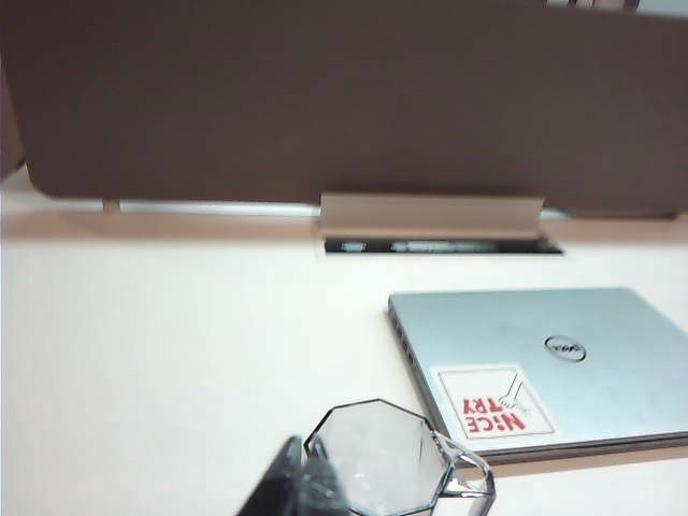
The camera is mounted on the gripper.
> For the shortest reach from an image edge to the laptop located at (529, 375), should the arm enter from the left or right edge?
right
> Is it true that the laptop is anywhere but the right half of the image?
no
